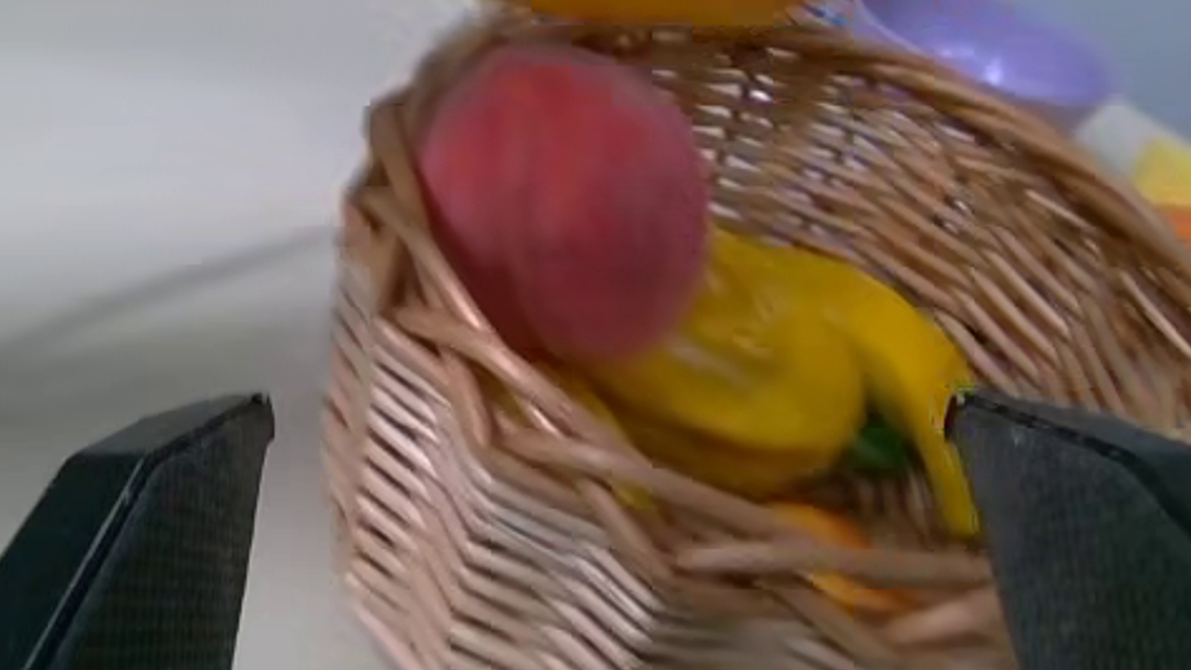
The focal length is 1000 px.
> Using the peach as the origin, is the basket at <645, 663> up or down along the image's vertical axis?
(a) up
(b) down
(b)
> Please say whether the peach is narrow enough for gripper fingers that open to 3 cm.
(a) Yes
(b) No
(b)
